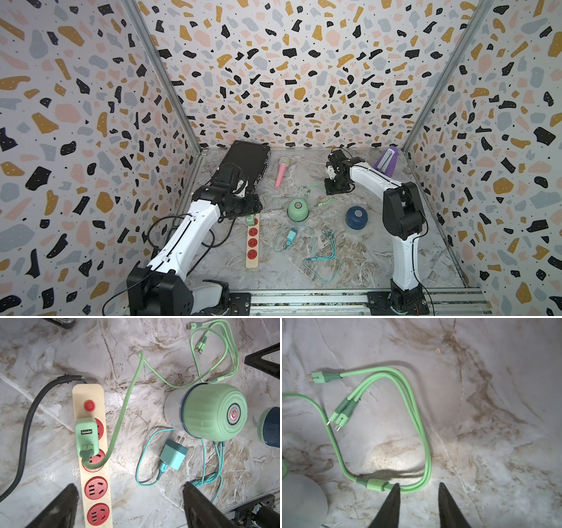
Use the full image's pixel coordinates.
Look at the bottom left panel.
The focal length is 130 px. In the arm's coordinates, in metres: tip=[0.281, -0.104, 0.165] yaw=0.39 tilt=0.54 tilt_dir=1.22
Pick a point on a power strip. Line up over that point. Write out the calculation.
Power strip: pixel (95, 496)
Going straight down, the gripper lands at: (100, 441)
Offset right in the image ≈ -0.009 m
Offset up in the image ≈ -0.085 m
Image right, in the arm's axes = (cos(yaw), sin(yaw)) = (cos(0.39), sin(0.39)) = (0.925, 0.380)
Image up, in the arm's axes = (-sin(yaw), cos(yaw)) = (-0.380, 0.925)
Move = offset right · image right + offset up · image up = -0.009 · (0.925, 0.380) + (-0.085) · (-0.380, 0.925) = (0.024, -0.082) m
Goal = tip + move = (0.281, -0.104) + (0.024, -0.082) = (0.305, -0.186) m
Length of the move = √(0.024² + (-0.082)²) = 0.085 m
Lined up before the move (within 0.02 m)? 0.085 ≥ 0.02, so no
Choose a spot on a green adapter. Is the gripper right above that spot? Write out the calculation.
Green adapter: pixel (86, 438)
Going straight down, the gripper lands at: (100, 441)
Offset right in the image ≈ -0.023 m
Offset up in the image ≈ 0.017 m
Image right, in the arm's axes = (cos(yaw), sin(yaw)) = (cos(0.39), sin(0.39)) = (0.925, 0.380)
Image up, in the arm's axes = (-sin(yaw), cos(yaw)) = (-0.380, 0.925)
Move = offset right · image right + offset up · image up = -0.023 · (0.925, 0.380) + 0.017 · (-0.380, 0.925) = (-0.028, 0.007) m
Goal = tip + move = (0.281, -0.104) + (-0.028, 0.007) = (0.253, -0.097) m
Length of the move = √((-0.028)² + 0.007²) = 0.029 m
Lined up (within 0.02 m)? 0.029 ≥ 0.02, so no
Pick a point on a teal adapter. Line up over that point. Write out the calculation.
Teal adapter: pixel (174, 454)
Going straight down, the gripper lands at: (100, 441)
Offset right in the image ≈ 0.137 m
Offset up in the image ≈ -0.037 m
Image right, in the arm's axes = (cos(yaw), sin(yaw)) = (cos(0.39), sin(0.39)) = (0.925, 0.380)
Image up, in the arm's axes = (-sin(yaw), cos(yaw)) = (-0.380, 0.925)
Move = offset right · image right + offset up · image up = 0.137 · (0.925, 0.380) + (-0.037) · (-0.380, 0.925) = (0.141, 0.018) m
Goal = tip + move = (0.281, -0.104) + (0.141, 0.018) = (0.422, -0.086) m
Length of the move = √(0.141² + 0.018²) = 0.142 m
Lined up before the move (within 0.02 m)? 0.142 ≥ 0.02, so no
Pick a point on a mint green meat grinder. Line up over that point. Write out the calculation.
Mint green meat grinder: pixel (210, 411)
Going straight down, the gripper lands at: (100, 441)
Offset right in the image ≈ 0.136 m
Offset up in the image ≈ 0.046 m
Image right, in the arm's axes = (cos(yaw), sin(yaw)) = (cos(0.39), sin(0.39)) = (0.925, 0.380)
Image up, in the arm's axes = (-sin(yaw), cos(yaw)) = (-0.380, 0.925)
Move = offset right · image right + offset up · image up = 0.136 · (0.925, 0.380) + 0.046 · (-0.380, 0.925) = (0.108, 0.094) m
Goal = tip + move = (0.281, -0.104) + (0.108, 0.094) = (0.389, -0.010) m
Length of the move = √(0.108² + 0.094²) = 0.143 m
Lined up before the move (within 0.02 m)? 0.143 ≥ 0.02, so no
